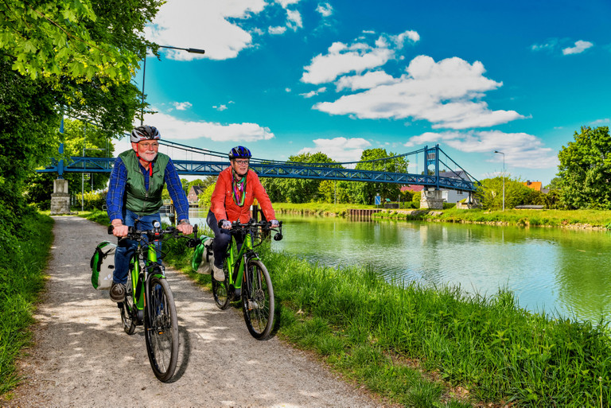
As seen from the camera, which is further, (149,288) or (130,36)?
(130,36)

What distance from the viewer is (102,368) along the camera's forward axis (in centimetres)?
290

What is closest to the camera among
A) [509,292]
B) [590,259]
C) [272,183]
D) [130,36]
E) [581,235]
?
[509,292]

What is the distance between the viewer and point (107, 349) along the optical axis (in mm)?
3254

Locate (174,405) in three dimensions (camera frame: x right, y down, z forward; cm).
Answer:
(-83, 128, 243)

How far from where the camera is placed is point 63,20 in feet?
9.73

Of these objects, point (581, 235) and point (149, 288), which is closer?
point (149, 288)

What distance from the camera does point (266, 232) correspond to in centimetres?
387

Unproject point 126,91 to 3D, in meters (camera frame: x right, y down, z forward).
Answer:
(-5.76, -3.61, 12.37)

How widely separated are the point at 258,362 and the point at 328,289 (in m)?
1.81

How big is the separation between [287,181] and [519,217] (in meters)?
48.2

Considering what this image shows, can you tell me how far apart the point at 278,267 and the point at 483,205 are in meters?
48.8

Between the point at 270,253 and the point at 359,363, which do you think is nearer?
the point at 359,363

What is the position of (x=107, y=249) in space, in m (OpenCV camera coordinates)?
(-1.79, 0.41, 3.47)

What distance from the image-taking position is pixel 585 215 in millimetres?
29672

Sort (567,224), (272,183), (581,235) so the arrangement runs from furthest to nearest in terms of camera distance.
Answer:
(272,183), (567,224), (581,235)

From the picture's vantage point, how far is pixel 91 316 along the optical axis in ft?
13.5

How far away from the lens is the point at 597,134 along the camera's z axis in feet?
119

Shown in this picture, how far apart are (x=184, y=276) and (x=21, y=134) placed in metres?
3.95

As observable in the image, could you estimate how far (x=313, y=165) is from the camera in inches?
2313

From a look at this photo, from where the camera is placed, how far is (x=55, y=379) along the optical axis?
271 centimetres

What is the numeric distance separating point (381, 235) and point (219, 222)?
2055 centimetres

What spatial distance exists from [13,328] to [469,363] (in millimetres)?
3789
